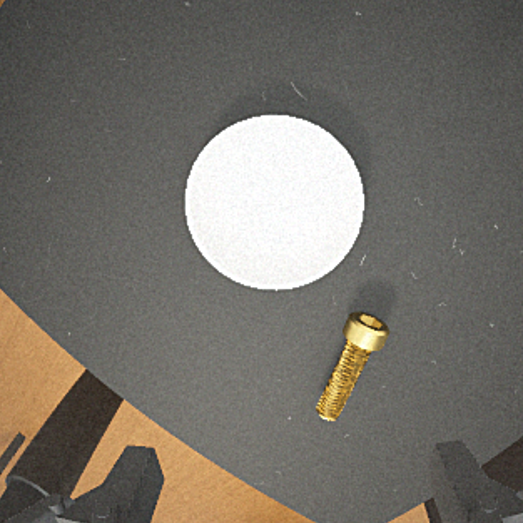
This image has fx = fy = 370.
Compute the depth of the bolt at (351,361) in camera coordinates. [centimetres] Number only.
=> 25.2
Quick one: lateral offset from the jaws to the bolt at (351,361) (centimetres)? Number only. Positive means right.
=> +4.1
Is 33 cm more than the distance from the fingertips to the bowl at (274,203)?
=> Yes
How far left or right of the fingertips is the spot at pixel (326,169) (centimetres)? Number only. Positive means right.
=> +2.1
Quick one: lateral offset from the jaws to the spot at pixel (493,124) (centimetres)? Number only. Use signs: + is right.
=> +13.7
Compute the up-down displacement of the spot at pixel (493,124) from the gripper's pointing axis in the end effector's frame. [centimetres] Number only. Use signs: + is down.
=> -11.9
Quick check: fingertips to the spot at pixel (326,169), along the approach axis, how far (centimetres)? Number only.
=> 15.6
